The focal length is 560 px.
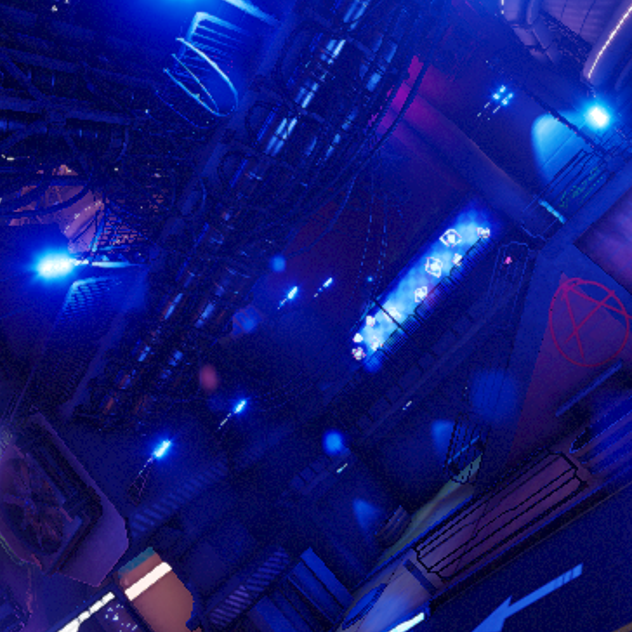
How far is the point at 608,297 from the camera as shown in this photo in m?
16.8

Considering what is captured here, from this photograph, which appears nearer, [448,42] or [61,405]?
[61,405]

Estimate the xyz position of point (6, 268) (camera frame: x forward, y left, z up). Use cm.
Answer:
(3035, 1714, 258)

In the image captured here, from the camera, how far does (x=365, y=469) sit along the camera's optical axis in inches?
1139

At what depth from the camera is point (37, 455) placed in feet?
62.5

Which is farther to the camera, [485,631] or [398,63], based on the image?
[398,63]

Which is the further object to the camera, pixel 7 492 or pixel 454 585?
pixel 7 492

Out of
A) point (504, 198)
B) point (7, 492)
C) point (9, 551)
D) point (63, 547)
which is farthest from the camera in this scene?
point (9, 551)

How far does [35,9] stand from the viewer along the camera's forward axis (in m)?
15.4

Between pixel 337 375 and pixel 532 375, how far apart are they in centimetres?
1616

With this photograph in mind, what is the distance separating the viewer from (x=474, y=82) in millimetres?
35788

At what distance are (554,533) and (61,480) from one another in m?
15.6

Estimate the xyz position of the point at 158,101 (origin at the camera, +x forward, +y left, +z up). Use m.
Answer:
(12.27, 3.45, 4.66)

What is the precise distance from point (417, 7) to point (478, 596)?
13.9m

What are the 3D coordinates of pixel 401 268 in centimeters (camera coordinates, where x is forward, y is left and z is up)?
(3410, -517, 283)

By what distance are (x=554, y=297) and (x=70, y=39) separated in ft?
54.6

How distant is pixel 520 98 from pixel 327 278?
629 inches

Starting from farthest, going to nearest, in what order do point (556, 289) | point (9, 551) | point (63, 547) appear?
point (9, 551) > point (63, 547) > point (556, 289)

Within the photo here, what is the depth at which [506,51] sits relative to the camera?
34155 millimetres

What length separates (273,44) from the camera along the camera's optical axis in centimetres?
1325

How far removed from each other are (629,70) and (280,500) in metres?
22.8

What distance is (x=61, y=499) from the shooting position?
18.5 metres

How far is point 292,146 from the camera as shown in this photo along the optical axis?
1577 centimetres
